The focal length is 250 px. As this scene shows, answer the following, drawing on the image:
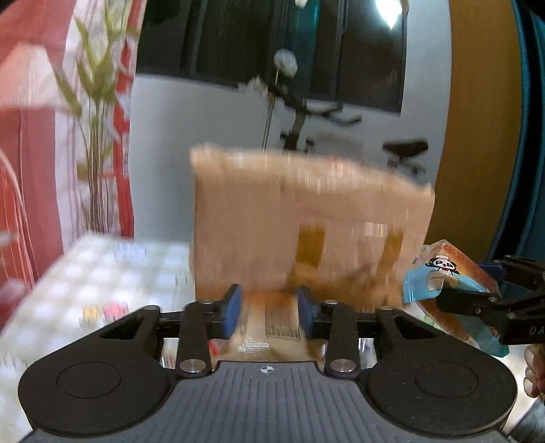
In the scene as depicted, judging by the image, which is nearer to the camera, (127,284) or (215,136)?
(127,284)

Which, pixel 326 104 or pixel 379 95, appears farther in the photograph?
pixel 326 104

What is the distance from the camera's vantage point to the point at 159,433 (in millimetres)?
37

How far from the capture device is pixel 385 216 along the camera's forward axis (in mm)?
265

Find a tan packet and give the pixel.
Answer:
[267, 332]

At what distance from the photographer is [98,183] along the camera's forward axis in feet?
1.89

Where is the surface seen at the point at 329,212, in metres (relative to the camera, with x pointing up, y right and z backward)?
(0.018, 0.062, -0.251)

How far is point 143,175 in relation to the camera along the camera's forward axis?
1.07 m

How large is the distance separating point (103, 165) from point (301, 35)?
181.0 cm

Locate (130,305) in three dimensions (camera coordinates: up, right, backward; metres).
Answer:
(-0.109, -0.199, -0.325)

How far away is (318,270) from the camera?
275mm

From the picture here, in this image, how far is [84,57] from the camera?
0.36m

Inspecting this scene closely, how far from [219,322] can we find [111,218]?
731mm

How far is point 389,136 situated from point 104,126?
1.37 meters

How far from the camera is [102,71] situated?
45.7cm

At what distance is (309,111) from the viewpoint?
113.2cm

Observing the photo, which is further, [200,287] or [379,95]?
[379,95]

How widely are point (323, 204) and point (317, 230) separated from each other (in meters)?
0.03
